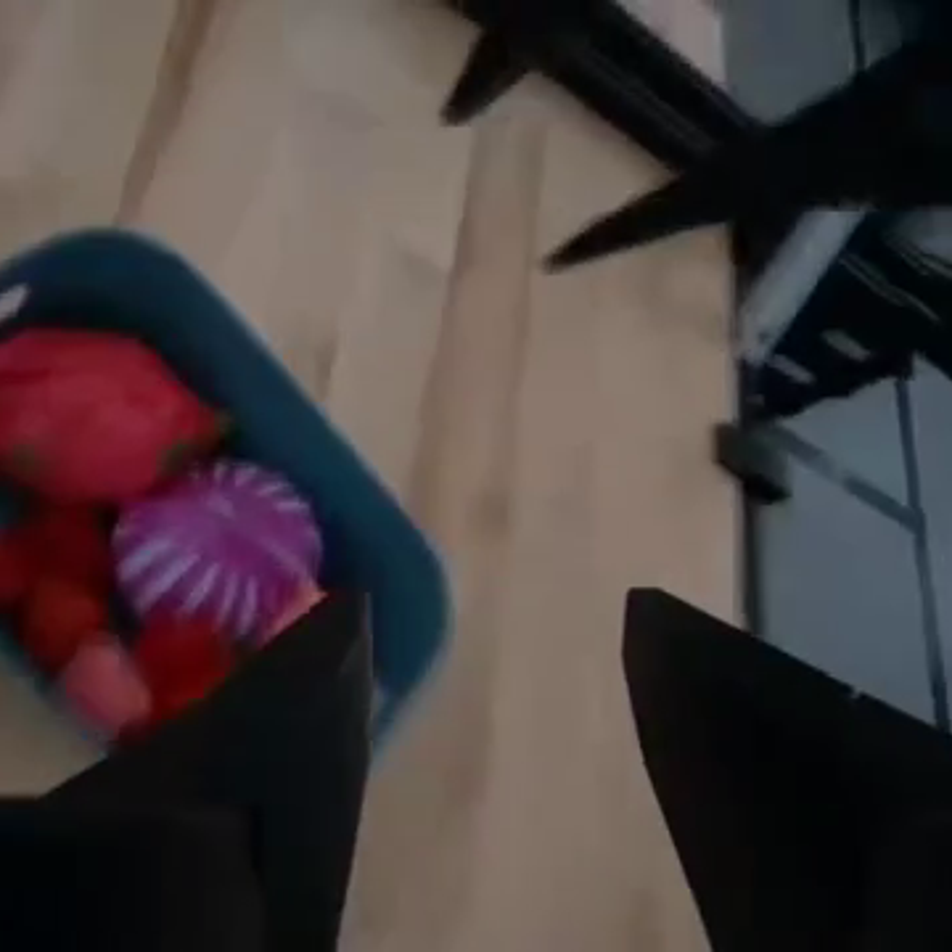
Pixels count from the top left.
Q: lateral offset of the tub @ (360,540) from the end effector's fingertips. (in cm) Format: JSON Positive means left. -> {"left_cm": 3}
How far forward along the gripper's pointing direction does the tub @ (360,540) sit relative to the gripper's fingertips (cm)? Format: JSON -> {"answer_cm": 15}
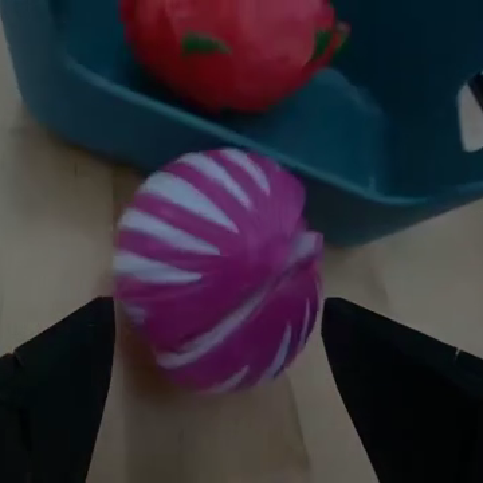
Q: lateral offset of the teal tub @ (379,148) from the end effector's fingertips. (in cm) Format: JSON Count left as positive. -> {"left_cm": -7}
How far forward along the gripper's pointing direction does the teal tub @ (379,148) sit relative to the gripper's fingertips (cm)? Format: JSON -> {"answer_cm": 8}
